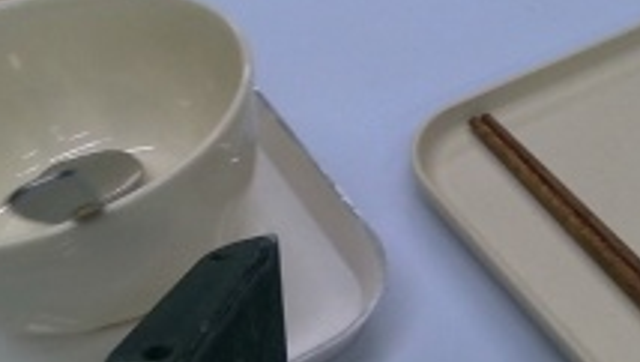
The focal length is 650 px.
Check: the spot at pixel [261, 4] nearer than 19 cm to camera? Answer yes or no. no
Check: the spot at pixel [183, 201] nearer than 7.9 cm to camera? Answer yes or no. no
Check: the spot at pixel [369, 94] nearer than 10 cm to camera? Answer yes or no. no
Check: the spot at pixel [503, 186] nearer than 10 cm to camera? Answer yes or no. no
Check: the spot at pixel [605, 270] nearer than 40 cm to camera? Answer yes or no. yes
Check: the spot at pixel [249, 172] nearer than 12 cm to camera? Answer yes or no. no
